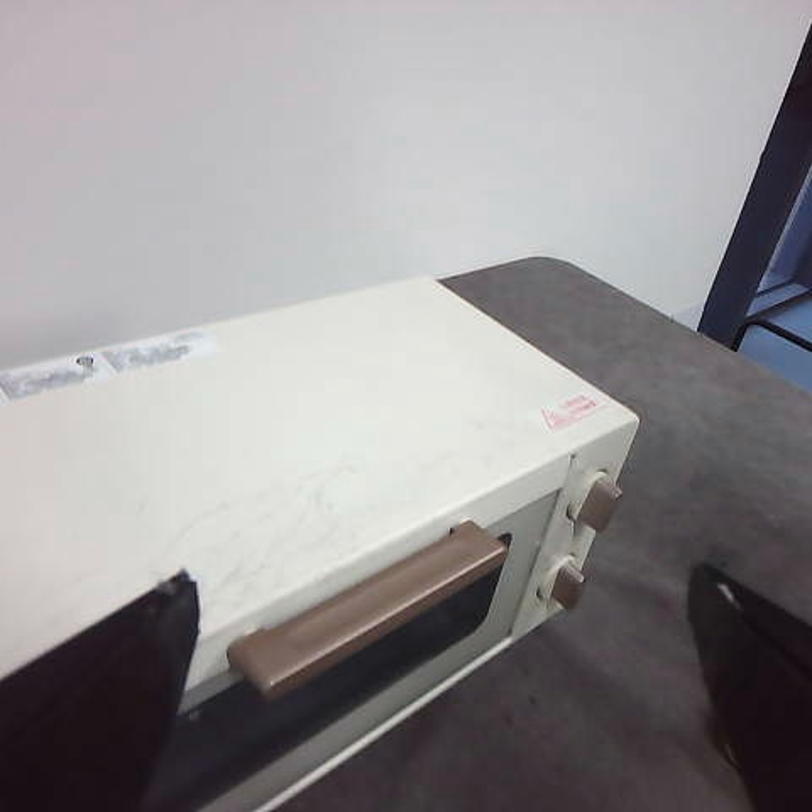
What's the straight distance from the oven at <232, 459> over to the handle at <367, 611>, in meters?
Approx. 0.105 meters.
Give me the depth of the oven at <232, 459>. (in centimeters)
Approx. 37.4 centimeters.
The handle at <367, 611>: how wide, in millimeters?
Approx. 25 millimeters.
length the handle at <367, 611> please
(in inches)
Approx. 5.4 inches.
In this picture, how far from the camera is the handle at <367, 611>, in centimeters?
Approx. 32.5 centimeters.
